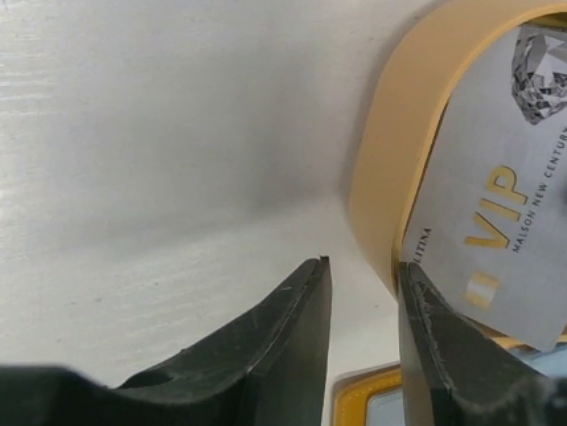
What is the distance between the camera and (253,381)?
0.073 m

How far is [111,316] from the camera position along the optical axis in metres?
0.181

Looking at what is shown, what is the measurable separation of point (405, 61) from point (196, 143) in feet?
0.206

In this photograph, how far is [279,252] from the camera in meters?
0.188

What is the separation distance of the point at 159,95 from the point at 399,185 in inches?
2.67

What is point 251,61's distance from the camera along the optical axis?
161mm

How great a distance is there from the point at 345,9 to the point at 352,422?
151mm

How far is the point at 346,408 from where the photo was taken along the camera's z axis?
0.712 ft

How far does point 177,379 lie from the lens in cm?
7.6

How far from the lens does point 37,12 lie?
0.145m

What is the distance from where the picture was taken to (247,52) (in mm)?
160

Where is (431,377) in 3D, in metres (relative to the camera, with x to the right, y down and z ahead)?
(0.019, 0.021, 0.071)

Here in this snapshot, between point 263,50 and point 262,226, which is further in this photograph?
point 262,226

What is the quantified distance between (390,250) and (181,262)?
0.065 meters

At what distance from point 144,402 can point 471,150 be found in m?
0.140

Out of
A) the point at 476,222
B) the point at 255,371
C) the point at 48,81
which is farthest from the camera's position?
the point at 476,222

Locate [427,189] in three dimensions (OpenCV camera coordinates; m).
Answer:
(0.043, -0.007, 0.168)

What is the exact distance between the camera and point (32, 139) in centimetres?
15.6

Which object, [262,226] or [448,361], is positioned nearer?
[448,361]

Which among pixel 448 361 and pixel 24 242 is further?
pixel 24 242

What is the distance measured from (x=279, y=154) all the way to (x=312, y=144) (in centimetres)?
1.0

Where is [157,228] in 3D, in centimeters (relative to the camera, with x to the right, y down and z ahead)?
(-3.5, 0.4, 17.4)

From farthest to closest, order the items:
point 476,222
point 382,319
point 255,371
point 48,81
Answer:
1. point 382,319
2. point 476,222
3. point 48,81
4. point 255,371
